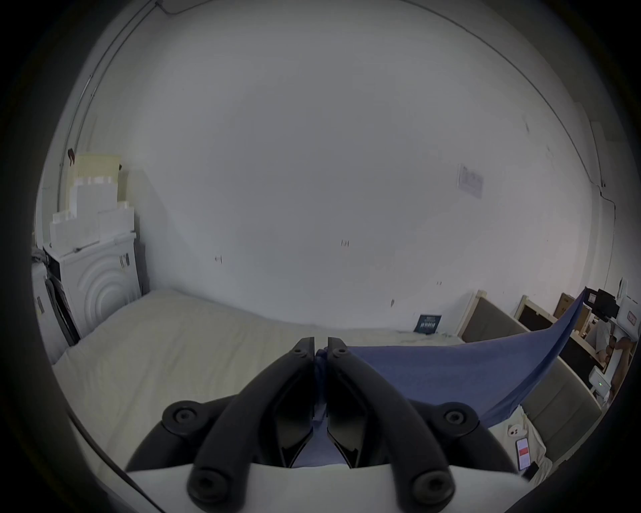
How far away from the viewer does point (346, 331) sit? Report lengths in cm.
~97.8 cm

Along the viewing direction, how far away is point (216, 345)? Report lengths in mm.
~660 mm

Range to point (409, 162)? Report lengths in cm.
~79.4 cm

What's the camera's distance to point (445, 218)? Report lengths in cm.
~86.8 cm

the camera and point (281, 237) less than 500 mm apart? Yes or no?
No

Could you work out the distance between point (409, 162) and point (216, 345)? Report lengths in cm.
~121.8 cm

